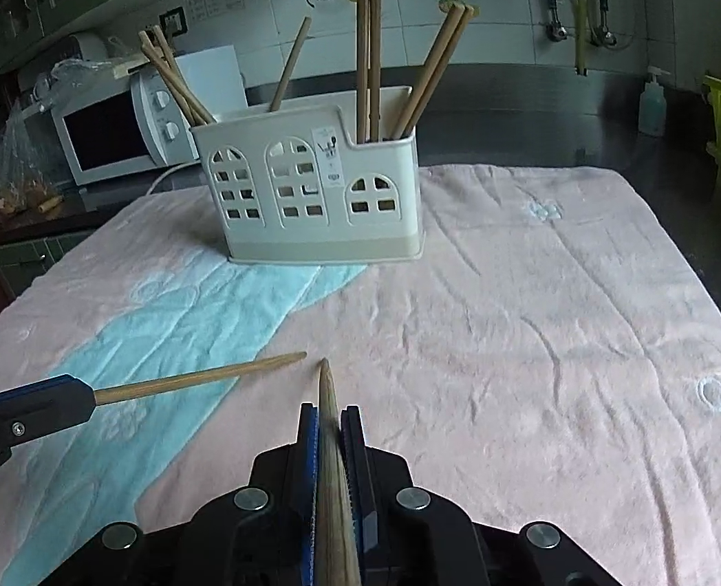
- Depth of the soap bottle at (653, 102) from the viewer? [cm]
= 72.1
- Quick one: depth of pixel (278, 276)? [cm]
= 38.2
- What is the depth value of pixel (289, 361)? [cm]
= 28.6
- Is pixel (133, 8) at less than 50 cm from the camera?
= no
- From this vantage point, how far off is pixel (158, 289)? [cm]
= 39.8
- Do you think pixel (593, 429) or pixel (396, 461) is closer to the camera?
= pixel (396, 461)
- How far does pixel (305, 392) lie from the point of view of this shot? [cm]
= 26.3
